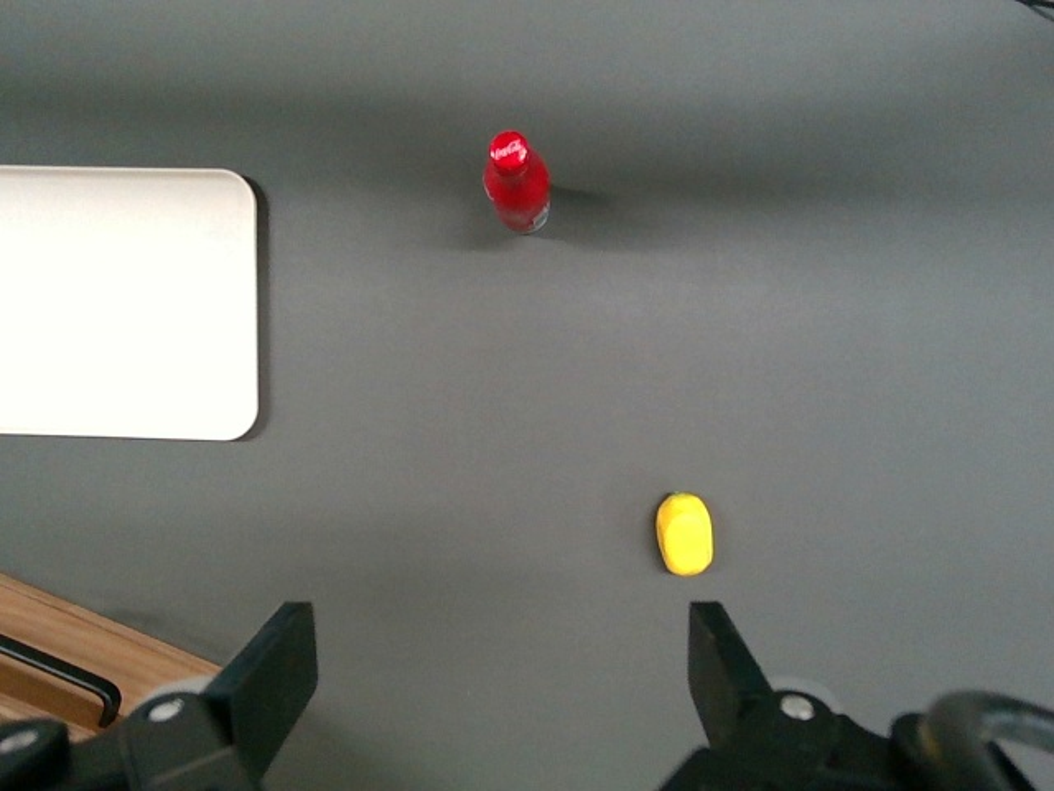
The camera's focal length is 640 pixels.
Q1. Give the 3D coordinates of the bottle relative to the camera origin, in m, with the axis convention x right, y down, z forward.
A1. (-0.012, -0.158, 0.450)

